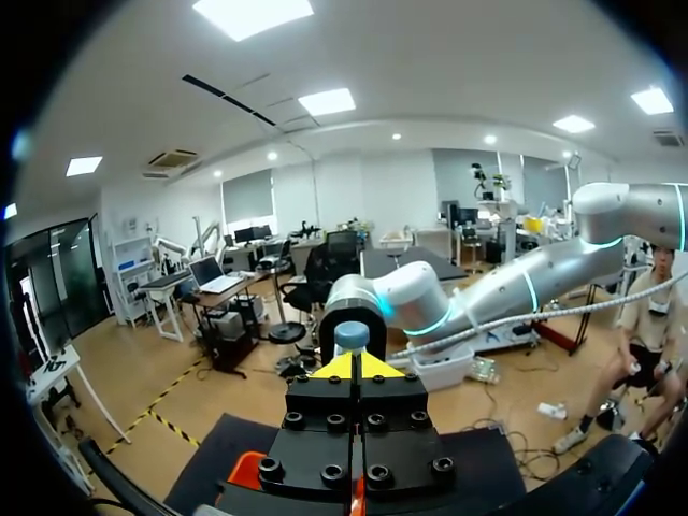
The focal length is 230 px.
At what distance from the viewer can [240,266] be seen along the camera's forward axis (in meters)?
4.840

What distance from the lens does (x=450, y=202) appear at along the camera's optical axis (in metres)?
4.532

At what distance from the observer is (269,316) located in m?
2.823

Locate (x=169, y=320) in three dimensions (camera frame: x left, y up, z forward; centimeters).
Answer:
(294.2, -83.0, 266.9)

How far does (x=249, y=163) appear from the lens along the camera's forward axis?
4.115 metres

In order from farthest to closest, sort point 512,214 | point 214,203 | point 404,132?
point 214,203 > point 404,132 > point 512,214

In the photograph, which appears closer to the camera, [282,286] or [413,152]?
[282,286]

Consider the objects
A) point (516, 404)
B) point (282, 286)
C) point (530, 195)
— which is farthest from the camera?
point (530, 195)

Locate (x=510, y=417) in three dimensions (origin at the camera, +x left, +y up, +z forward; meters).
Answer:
(-0.970, -0.932, 0.946)

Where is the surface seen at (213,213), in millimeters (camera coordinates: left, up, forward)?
(3741, 1464, 5091)

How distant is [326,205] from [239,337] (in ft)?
11.557

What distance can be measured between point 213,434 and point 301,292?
5.204 ft

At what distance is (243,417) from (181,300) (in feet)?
3.355

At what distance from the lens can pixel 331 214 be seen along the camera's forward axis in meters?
4.924

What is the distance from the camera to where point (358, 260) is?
9.329 feet

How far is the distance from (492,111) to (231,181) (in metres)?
5.975

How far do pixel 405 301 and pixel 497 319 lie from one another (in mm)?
166

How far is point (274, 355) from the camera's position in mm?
1964

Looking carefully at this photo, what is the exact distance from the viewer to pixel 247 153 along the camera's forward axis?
10.895 ft

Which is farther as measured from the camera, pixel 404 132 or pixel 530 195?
pixel 530 195

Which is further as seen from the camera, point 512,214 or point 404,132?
point 404,132

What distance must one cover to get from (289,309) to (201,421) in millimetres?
2016

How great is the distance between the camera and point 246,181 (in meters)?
5.078
